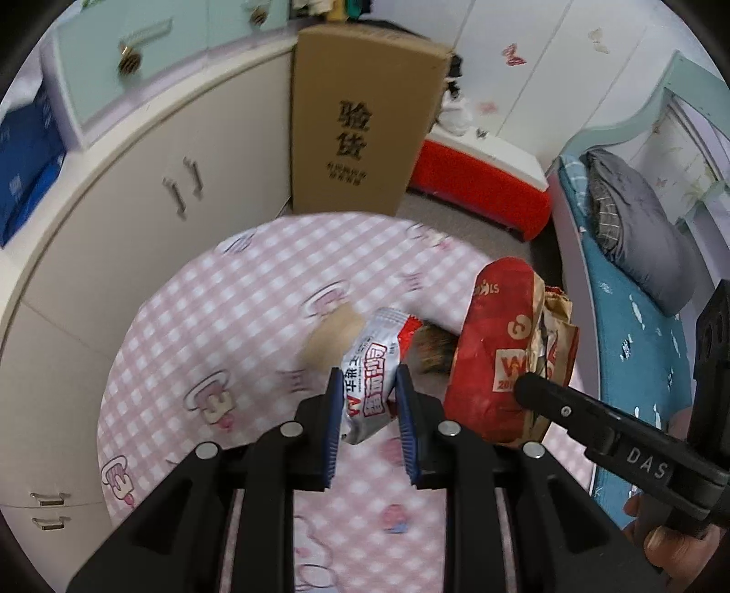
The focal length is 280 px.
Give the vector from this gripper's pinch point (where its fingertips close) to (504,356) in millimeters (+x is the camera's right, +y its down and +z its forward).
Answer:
(82, -4, 22)

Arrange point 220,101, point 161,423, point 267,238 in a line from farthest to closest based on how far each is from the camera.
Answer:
1. point 220,101
2. point 267,238
3. point 161,423

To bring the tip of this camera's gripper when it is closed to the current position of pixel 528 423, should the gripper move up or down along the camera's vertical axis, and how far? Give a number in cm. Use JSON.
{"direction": "down", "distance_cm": 3.6}

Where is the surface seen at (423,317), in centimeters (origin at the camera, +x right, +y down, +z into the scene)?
(5.6, 1.2, 28.3)

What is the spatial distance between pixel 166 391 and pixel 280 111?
86.9 cm

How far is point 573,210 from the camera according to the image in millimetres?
1017

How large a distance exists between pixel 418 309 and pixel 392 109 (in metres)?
0.708

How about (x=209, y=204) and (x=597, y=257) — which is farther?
(x=597, y=257)

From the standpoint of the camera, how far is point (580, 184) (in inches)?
40.92

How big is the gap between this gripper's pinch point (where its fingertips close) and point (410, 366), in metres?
0.132

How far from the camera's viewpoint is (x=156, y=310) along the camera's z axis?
23.4 cm

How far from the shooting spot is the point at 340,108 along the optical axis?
2.333 ft

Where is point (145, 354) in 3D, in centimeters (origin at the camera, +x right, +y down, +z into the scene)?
(-22.3, 4.9, 21.2)

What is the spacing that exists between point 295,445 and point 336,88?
897 mm

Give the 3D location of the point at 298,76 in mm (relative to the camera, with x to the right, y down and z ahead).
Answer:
(-211, -696, 625)

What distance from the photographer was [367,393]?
124 mm

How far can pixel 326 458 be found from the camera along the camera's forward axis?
6.8cm

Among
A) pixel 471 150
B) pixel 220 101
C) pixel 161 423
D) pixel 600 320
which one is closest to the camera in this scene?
pixel 161 423

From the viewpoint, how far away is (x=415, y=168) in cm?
120.0

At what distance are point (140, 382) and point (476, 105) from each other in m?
1.645

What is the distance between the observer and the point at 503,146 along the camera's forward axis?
1.172m

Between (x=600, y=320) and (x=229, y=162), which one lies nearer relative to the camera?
(x=229, y=162)

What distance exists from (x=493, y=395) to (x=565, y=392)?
0.158 ft

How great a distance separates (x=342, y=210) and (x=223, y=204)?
1.782 ft

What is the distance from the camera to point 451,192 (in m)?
1.270

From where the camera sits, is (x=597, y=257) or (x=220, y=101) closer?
(x=220, y=101)

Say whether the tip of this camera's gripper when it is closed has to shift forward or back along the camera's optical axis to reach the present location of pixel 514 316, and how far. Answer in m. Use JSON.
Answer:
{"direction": "forward", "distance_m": 0.026}
